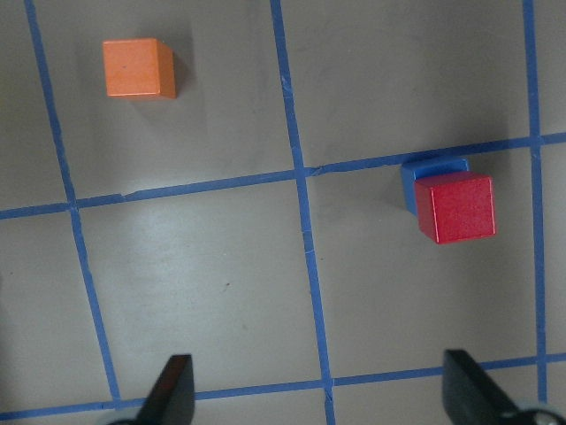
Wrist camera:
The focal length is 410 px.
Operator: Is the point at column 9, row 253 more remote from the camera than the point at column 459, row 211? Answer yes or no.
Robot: Yes
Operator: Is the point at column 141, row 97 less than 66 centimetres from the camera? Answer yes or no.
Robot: Yes
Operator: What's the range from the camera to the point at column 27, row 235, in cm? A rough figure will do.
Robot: Looks like 45 centimetres.
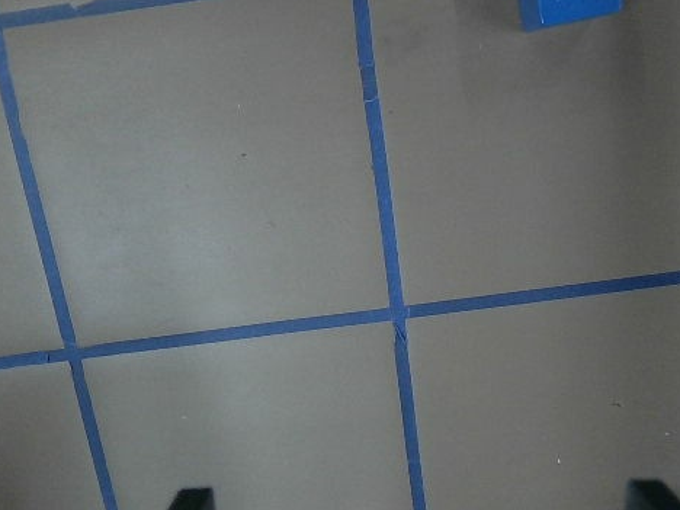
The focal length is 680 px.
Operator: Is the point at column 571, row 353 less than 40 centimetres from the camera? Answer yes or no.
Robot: No
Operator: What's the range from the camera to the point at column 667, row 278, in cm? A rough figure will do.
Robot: Looks like 49 centimetres.
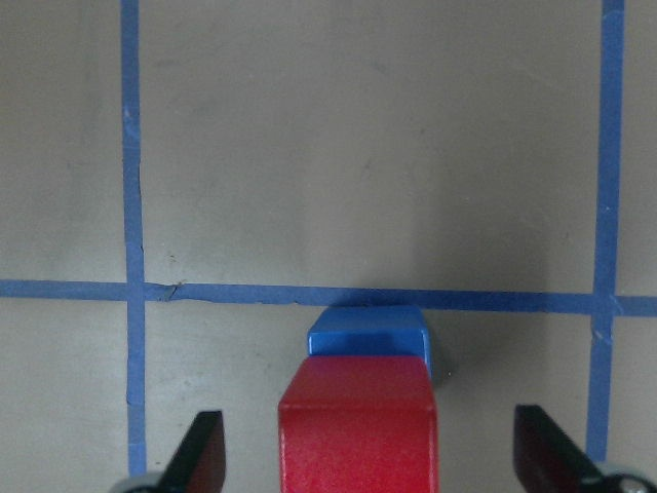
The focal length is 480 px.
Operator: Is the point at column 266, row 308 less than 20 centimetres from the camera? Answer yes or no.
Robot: No
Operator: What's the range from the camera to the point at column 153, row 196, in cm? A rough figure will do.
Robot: Looks like 25 centimetres.
